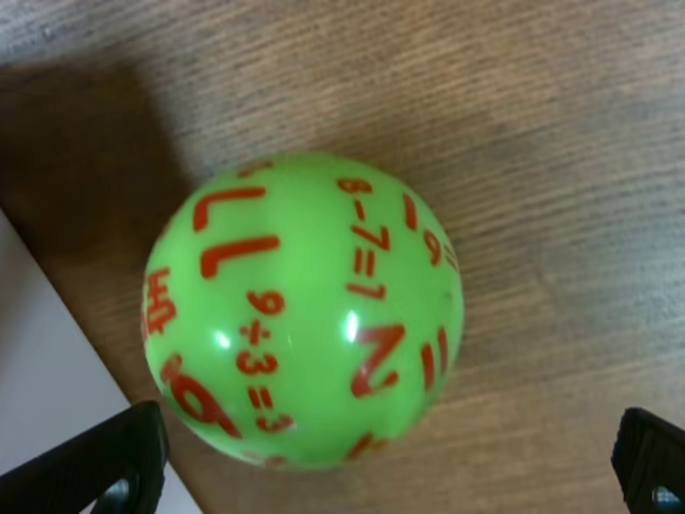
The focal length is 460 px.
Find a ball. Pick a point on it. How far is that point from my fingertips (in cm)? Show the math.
Where the fingertips would meet: pixel (397, 425), depth ≈ 9.5 cm
Ball: pixel (303, 287), depth ≈ 7.2 cm
Ahead = object depth - fingertip depth = 7.2 - 9.5 = -2.3 cm
Right of the fingertips ≈ -1.5 cm
Down from the fingertips ≈ -3.0 cm
Total distance = √(ahead² + right² + down²) = √((-2.3)² + (-1.5)² + (-3.0)²) = 4.1 cm
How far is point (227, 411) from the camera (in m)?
0.07
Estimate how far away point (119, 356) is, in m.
0.15
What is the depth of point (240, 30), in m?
0.11
